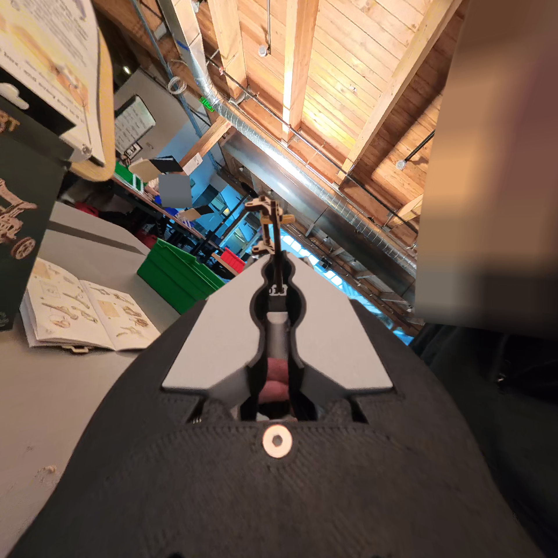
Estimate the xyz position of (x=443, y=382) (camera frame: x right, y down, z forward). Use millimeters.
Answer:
(187, 118, 266)

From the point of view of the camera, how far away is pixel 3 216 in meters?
0.185

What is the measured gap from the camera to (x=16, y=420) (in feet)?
0.556

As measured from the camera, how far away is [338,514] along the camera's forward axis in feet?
0.131

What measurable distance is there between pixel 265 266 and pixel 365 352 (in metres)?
0.063

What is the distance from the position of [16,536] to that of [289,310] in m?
0.195

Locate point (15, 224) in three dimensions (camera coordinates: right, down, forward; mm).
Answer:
(-219, -45, 194)

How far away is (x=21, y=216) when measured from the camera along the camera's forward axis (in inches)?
7.78

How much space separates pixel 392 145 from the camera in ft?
10.735

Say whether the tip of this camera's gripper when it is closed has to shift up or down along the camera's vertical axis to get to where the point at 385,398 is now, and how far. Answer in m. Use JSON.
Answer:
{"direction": "down", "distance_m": 0.047}

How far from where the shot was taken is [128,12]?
177.95 inches

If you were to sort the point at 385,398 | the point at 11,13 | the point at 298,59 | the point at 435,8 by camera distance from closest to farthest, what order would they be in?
the point at 385,398, the point at 11,13, the point at 435,8, the point at 298,59

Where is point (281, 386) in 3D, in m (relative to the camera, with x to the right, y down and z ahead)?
(0.002, 0.099, 0.216)

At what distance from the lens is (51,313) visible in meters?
0.259

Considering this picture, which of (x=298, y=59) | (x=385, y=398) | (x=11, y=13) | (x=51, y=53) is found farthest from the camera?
(x=298, y=59)

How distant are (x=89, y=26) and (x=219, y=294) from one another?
45.1cm

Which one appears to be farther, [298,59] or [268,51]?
[268,51]

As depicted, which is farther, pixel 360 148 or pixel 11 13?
pixel 360 148

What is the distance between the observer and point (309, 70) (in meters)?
3.234

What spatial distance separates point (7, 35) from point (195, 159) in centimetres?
498.6

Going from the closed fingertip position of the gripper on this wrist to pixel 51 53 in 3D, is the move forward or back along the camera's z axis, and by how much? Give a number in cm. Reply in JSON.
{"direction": "forward", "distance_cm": 9.6}

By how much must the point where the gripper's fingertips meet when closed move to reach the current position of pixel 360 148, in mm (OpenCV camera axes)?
(1106, -1767, 3035)

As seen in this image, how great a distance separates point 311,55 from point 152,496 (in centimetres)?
419.7

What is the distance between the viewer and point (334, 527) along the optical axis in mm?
39

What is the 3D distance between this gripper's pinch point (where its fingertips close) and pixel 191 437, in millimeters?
115

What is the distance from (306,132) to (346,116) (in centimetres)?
111.4
